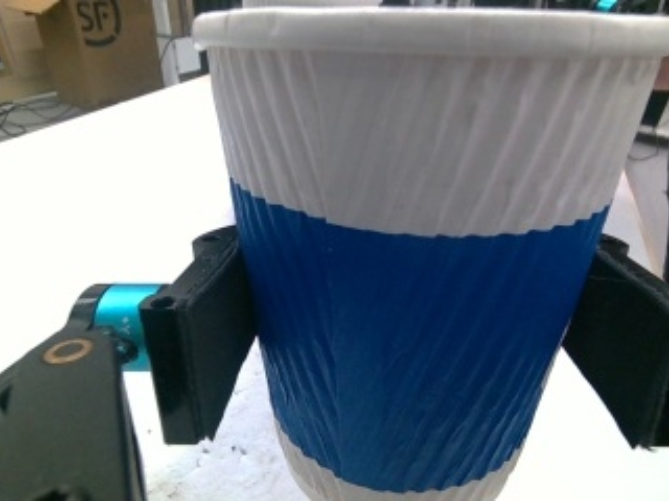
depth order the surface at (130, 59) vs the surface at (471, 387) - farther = the surface at (130, 59)
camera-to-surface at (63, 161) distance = 388 millimetres
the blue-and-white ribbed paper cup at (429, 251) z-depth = 56 millimetres
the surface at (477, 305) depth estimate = 60 millimetres
